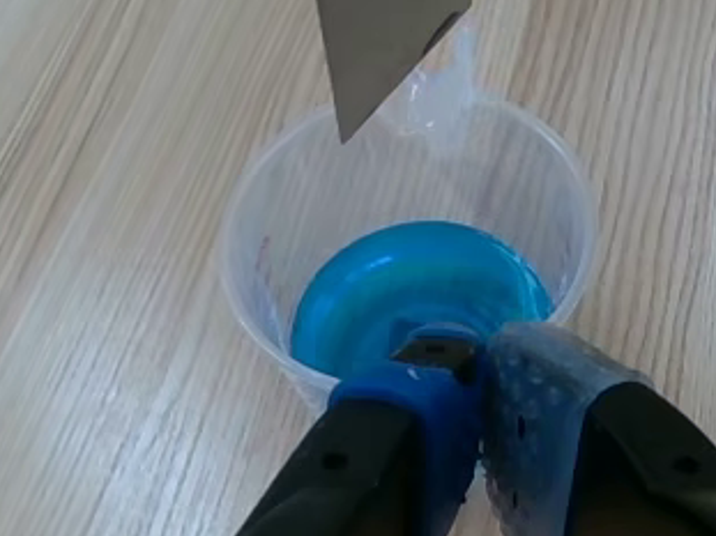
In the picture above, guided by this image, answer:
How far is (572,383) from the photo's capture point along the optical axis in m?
0.105

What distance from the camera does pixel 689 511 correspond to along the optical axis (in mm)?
79

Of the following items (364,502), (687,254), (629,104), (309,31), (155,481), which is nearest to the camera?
(364,502)

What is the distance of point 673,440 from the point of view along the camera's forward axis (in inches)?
3.61

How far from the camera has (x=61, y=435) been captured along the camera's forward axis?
30.3 cm

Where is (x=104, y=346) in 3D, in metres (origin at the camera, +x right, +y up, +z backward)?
(-0.089, -0.028, -0.321)

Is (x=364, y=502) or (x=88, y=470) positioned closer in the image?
(x=364, y=502)

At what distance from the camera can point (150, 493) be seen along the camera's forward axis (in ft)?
0.941

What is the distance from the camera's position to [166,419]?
0.302 meters

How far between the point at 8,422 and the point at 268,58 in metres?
0.182

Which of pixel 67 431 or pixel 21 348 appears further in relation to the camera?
pixel 21 348

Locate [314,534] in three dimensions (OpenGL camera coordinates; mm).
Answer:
(-4, -24, -79)

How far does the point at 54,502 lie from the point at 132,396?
0.043 metres

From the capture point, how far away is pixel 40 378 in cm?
31.7

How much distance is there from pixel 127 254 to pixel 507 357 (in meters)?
0.247

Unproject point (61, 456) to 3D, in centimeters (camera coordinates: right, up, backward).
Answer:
(-9.8, -6.3, -29.9)

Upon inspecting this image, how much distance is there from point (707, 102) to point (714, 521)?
0.992ft

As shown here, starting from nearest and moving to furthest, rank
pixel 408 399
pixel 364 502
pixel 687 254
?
pixel 364 502
pixel 408 399
pixel 687 254

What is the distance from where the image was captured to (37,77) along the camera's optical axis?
0.405 m

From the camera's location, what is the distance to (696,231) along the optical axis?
31.6 centimetres

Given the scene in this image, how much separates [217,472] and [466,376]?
0.186m

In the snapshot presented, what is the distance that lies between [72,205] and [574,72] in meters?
0.203

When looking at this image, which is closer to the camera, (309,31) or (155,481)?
(155,481)
